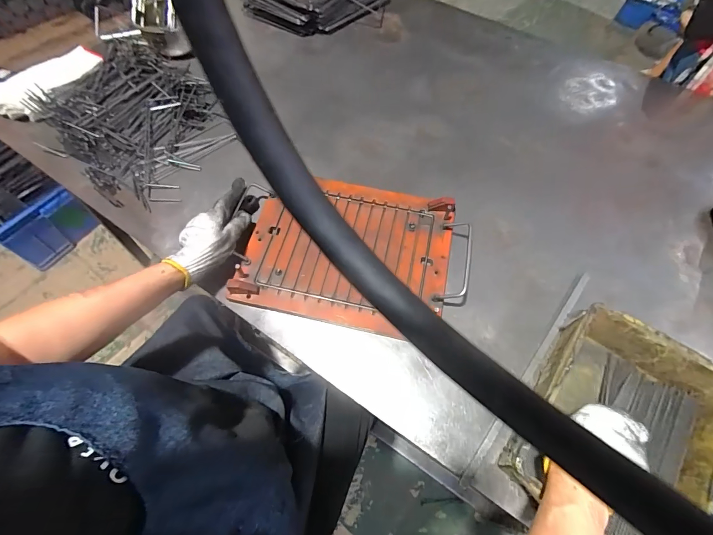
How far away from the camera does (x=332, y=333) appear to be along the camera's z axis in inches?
20.27

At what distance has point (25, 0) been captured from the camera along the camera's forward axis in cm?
184.3

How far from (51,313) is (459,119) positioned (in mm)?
694

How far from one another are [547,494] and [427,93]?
693 millimetres

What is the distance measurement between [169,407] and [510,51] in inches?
37.06

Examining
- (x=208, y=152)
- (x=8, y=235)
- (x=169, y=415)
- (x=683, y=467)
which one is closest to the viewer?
(x=169, y=415)

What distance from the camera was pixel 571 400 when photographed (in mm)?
464

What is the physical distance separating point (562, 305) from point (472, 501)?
0.69m

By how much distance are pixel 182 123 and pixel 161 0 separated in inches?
13.41

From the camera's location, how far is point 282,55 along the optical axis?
0.81m

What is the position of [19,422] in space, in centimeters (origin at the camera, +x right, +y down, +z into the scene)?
(-20.3, 9.3, 21.8)

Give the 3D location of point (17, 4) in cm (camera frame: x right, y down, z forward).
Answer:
(-172.1, -133.3, 184.0)

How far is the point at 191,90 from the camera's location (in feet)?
2.38

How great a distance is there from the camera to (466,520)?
3.182 feet

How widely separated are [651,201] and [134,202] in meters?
0.89

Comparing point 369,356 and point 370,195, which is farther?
point 370,195

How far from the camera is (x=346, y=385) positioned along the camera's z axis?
0.49 metres

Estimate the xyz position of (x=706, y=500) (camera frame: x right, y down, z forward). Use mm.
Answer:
(351, 233, 364)

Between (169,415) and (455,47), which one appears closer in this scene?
(169,415)

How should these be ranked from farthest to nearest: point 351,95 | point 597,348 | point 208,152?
point 351,95, point 208,152, point 597,348

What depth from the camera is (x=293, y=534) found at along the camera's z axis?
0.27 metres

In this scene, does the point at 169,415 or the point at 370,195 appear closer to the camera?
the point at 169,415

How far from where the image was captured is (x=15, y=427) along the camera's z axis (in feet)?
0.70
